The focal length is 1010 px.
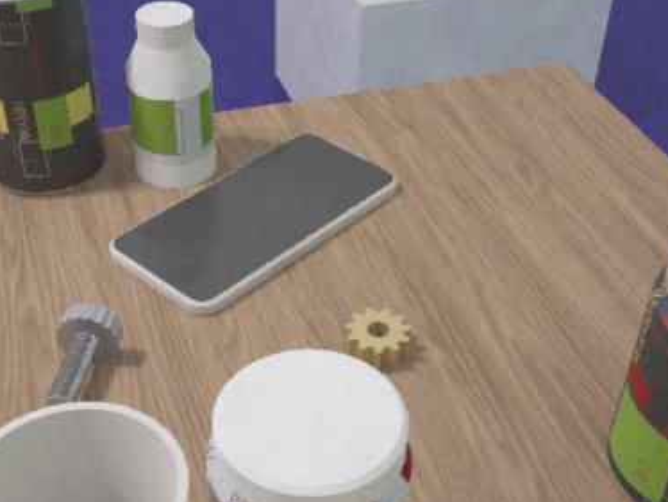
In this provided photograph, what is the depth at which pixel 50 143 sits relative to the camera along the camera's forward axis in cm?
53.9

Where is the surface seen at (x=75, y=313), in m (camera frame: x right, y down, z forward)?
(-0.114, 0.028, 0.445)

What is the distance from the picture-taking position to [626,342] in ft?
1.586

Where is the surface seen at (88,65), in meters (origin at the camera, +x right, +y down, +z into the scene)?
(-0.131, -0.099, 0.537)

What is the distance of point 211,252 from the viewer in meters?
0.513

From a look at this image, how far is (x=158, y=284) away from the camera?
0.496 meters

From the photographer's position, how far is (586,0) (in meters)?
1.633

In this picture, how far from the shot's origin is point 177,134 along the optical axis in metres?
0.551

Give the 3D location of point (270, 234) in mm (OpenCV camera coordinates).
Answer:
(-33, -8, 527)

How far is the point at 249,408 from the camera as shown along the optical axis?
0.314 m

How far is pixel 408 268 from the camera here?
0.521 metres

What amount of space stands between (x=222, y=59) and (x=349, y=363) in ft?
6.059

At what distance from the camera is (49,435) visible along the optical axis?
31.9 cm
